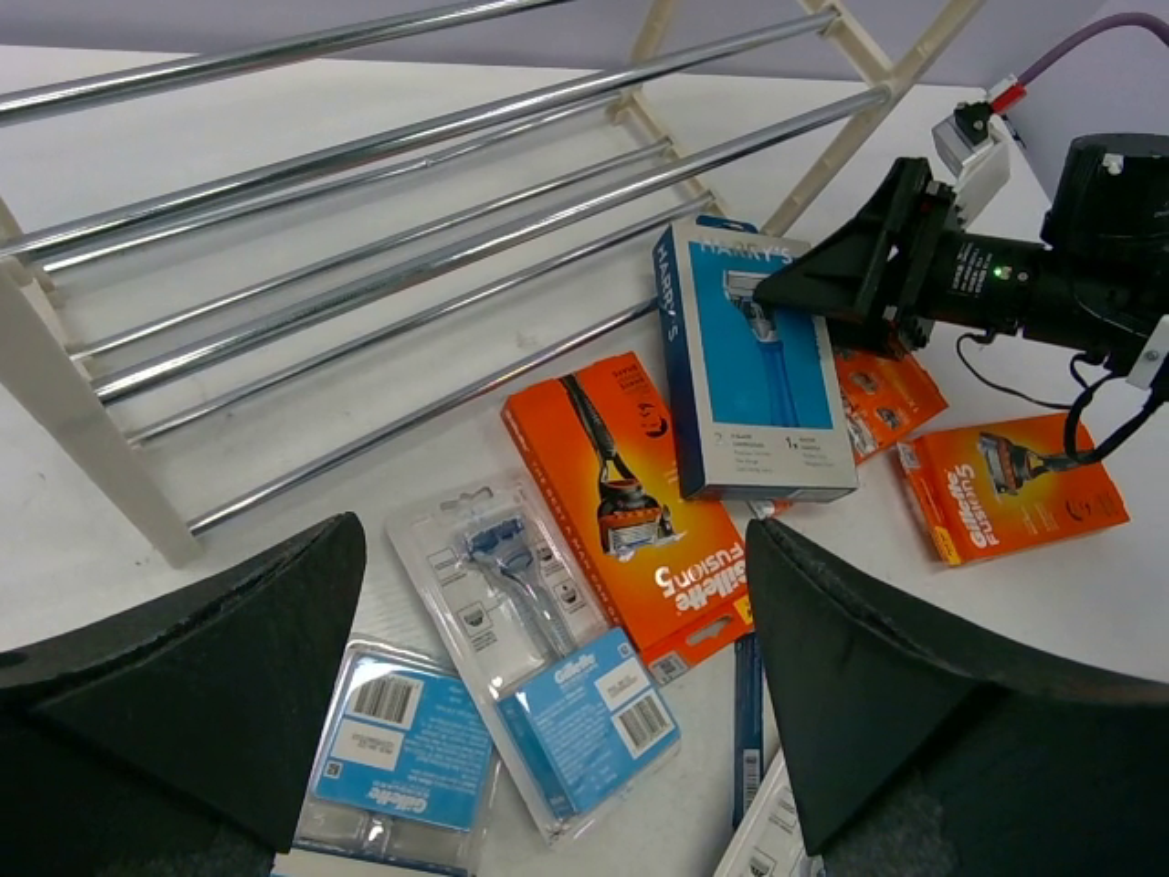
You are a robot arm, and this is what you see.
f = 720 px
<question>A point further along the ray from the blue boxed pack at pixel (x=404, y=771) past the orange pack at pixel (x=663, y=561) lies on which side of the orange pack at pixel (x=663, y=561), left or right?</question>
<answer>right</answer>
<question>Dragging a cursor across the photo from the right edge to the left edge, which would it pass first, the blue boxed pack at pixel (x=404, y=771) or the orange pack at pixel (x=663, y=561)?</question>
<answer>the orange pack</answer>
